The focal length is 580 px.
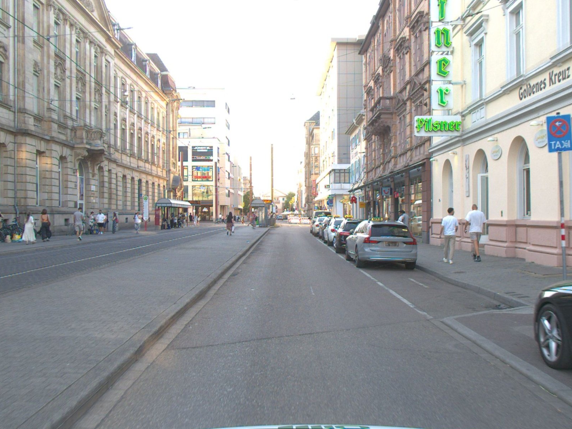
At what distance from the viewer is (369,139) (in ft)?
162

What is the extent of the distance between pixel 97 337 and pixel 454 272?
1209 centimetres

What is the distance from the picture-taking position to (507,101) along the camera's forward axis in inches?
755

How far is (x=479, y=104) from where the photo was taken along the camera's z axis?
21.5 m

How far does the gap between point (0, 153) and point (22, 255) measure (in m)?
15.3

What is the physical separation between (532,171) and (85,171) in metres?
38.2

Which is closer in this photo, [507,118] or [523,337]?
[523,337]

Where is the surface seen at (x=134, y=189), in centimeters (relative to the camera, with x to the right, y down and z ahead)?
(-1696, -265, 6505)

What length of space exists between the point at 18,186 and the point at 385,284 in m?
29.5

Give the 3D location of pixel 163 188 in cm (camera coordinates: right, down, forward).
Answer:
(-1691, -335, 7972)

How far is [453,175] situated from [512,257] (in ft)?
28.2

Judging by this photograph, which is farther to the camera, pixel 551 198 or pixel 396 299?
pixel 551 198

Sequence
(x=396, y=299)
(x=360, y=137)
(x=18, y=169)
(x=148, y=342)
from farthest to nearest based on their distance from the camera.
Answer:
(x=360, y=137) → (x=18, y=169) → (x=396, y=299) → (x=148, y=342)

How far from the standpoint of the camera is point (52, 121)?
130 feet

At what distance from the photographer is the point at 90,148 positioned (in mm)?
44016

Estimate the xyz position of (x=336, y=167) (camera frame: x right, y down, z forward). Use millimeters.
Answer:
(6795, -6072, 78103)

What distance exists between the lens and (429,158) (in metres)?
28.8

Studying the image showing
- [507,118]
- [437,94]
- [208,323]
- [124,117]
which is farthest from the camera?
[124,117]

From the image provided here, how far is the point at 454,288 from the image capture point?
13373mm

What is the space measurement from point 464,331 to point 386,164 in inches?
1358

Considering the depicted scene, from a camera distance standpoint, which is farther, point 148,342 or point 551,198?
point 551,198

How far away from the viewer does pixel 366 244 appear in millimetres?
17613

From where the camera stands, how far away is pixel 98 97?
1987 inches
